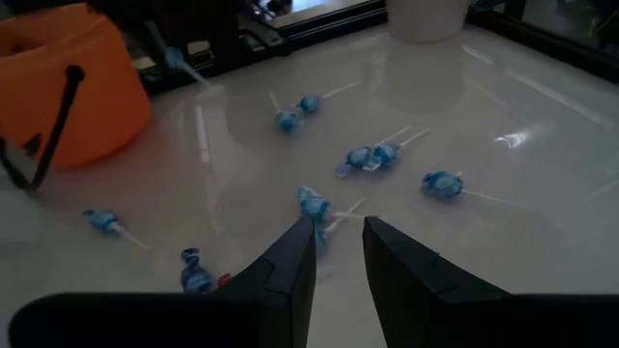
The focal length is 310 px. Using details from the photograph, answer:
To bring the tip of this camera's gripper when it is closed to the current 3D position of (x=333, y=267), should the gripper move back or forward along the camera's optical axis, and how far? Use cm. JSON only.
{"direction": "forward", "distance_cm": 12.2}

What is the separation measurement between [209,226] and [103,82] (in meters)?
0.200

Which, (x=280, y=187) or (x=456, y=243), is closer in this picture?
(x=456, y=243)

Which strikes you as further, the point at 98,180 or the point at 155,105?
the point at 155,105

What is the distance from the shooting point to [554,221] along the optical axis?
227 mm

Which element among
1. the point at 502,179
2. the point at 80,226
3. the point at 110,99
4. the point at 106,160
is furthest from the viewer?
the point at 106,160

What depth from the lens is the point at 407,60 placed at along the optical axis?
430 mm

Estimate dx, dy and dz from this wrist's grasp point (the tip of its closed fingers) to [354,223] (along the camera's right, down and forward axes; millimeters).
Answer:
(24, 20, 146)

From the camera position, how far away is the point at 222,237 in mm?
267

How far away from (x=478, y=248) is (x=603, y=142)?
166 millimetres

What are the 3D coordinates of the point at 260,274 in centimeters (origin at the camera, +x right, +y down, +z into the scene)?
(-1.1, 2.0, 6.6)

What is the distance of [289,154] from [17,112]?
26.0 cm

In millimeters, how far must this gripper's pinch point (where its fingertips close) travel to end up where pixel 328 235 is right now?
145

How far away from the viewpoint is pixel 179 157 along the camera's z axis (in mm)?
357

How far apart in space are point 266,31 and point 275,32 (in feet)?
0.048

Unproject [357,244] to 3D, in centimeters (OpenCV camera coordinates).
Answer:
(3.5, 5.2, 24.1)

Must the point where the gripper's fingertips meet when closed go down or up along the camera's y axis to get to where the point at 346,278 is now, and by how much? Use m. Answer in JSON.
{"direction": "down", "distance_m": 0.054}

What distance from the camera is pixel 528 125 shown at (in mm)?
302

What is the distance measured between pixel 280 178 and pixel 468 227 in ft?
0.551

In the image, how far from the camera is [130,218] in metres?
0.299

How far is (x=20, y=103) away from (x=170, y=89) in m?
0.211

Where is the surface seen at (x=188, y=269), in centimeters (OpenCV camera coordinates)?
(-9.2, 6.9, 23.1)

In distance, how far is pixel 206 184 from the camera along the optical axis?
1.039 feet

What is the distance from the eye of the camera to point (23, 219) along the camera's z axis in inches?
12.68

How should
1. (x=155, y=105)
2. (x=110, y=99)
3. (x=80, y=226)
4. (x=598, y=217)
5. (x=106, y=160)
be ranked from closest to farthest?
(x=598, y=217) → (x=80, y=226) → (x=110, y=99) → (x=106, y=160) → (x=155, y=105)

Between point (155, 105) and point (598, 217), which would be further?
point (155, 105)

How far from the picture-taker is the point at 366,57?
1.497 feet
